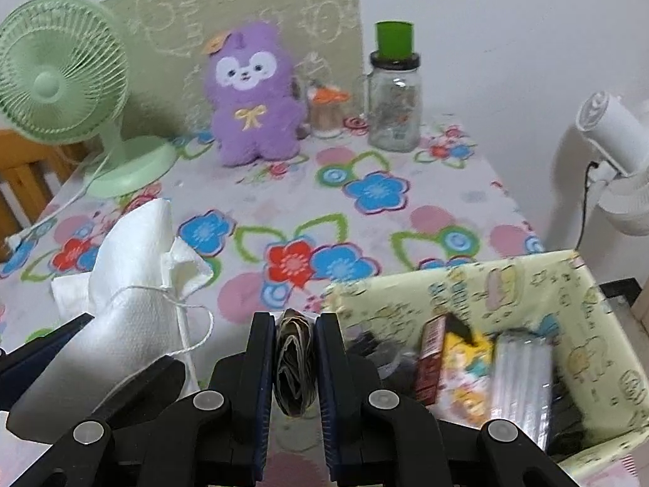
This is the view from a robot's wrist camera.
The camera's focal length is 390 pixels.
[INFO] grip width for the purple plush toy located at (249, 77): 0.12 metres
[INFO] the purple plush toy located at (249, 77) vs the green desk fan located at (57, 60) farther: the purple plush toy
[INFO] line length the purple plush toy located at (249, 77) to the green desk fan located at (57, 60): 0.27 metres
